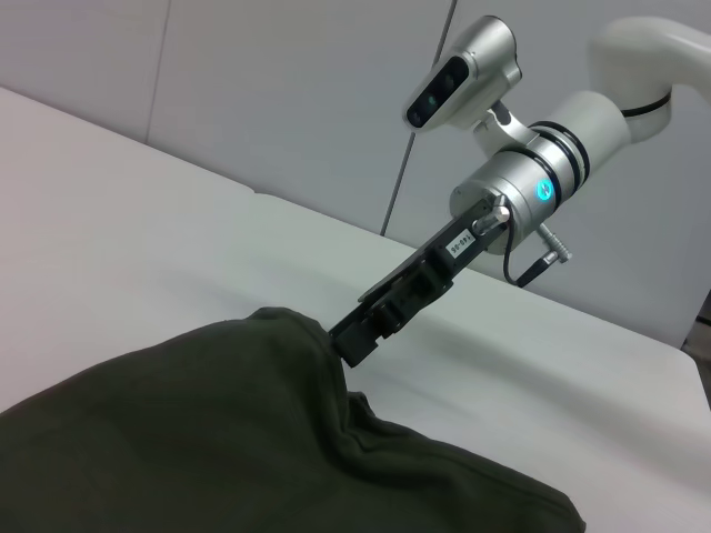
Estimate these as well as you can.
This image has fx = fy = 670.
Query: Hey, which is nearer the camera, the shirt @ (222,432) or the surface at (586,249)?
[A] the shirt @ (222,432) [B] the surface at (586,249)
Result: [A]
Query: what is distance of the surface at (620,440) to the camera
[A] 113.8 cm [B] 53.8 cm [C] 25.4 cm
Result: [B]
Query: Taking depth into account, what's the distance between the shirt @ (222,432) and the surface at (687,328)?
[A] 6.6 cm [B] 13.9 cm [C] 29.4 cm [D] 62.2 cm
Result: [D]
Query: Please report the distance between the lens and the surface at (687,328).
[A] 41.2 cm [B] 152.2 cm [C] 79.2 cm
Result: [C]
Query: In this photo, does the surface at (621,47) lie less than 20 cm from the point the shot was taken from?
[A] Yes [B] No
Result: [B]
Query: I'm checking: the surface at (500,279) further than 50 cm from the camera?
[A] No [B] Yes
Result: [B]
